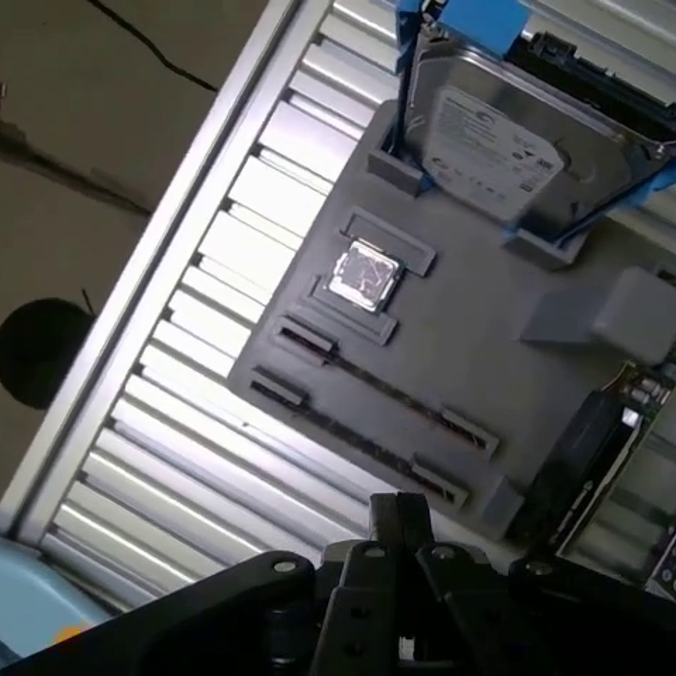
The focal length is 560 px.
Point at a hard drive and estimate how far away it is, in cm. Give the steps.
Pixel: (537, 137)
Endpoints: (414, 65), (630, 186)
Size in the image = sqrt((630 - 414)^2 + (186 - 65)^2) = 248 px
Physical size: about 9.7 cm
Distance = focal length * physical size / size in the image = 560 * 9.7 / 248 = 21.9 cm
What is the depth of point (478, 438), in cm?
32.2
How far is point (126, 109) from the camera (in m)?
1.19
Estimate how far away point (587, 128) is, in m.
0.20
